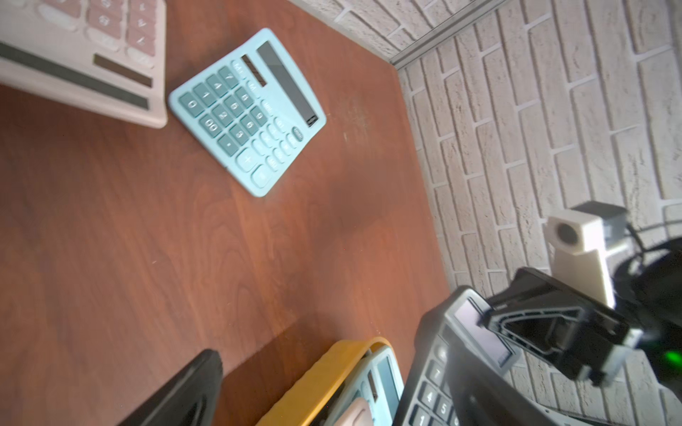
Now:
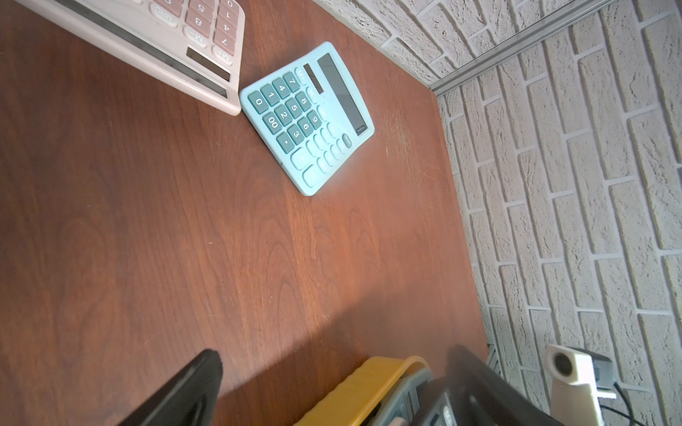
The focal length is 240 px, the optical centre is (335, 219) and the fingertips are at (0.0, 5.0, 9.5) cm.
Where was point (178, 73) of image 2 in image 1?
[81, 89]
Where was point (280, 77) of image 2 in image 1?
[215, 73]
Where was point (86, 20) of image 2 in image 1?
out of view
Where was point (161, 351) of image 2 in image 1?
[112, 378]
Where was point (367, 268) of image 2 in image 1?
[330, 258]
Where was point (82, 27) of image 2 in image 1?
out of view
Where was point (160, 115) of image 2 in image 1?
[75, 134]
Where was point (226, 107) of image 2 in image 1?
[147, 120]
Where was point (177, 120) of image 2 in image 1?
[97, 136]
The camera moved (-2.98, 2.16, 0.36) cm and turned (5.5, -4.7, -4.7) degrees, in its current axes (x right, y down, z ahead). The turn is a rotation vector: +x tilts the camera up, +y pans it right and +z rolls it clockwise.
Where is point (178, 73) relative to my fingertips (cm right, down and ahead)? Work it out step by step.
In image 1: (81, 89)
Lens distortion: small
Corrected for the turn = (81, 89) rotated by (-5.5, 4.7, 4.7) degrees = (139, 109)
Disparity in x = 139 - 178 = -39 px
Pixels from centre = 139 - 335 = -196 px
Depth = (focal length * move right - pixels from centre * move ahead) / disparity = (240 * (-2.98) - (-196) * 0.36) / (-39) = (-715.2 - (-70.56)) / (-39) = -644.64 / (-39) = 16.5 cm
Right of the camera: about -10.9 cm
Down from the camera: about -9.5 cm
Offset = (right, down, depth) - fingertips = (-10.9, -9.5, 16.5) - (0.0, 5.0, 9.5) = (-10.9, -14.5, 7.0) cm
Between the fingers? no
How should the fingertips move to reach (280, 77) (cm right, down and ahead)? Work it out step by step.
In image 1: (215, 73)
Lens distortion: small
Corrected for the turn = (215, 73) rotated by (-5.5, 4.7, 4.7) degrees = (254, 99)
Disparity in x = 254 - 280 = -26 px
Pixels from centre = 254 - 335 = -81 px
Depth = (focal length * move right - pixels from centre * move ahead) / disparity = (240 * (-2.98) - (-81) * 0.36) / (-26) = (-715.2 - (-29.16)) / (-26) = -686.04 / (-26) = 26.4 cm
Right of the camera: about -6.1 cm
Down from the camera: about -14.8 cm
Offset = (right, down, depth) - fingertips = (-6.1, -14.8, 26.4) - (0.0, 5.0, 9.5) = (-6.1, -19.8, 16.9) cm
Between the fingers? no
